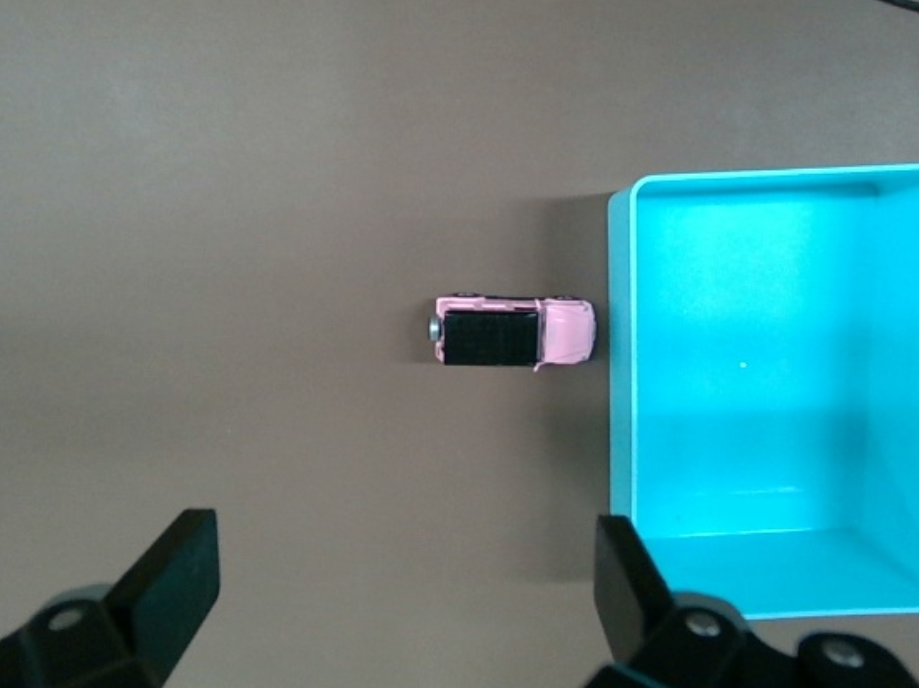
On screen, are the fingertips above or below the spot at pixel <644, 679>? above
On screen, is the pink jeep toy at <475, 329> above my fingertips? yes
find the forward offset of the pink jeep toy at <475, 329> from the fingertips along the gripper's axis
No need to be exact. 32 cm
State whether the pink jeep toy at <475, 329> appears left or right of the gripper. right
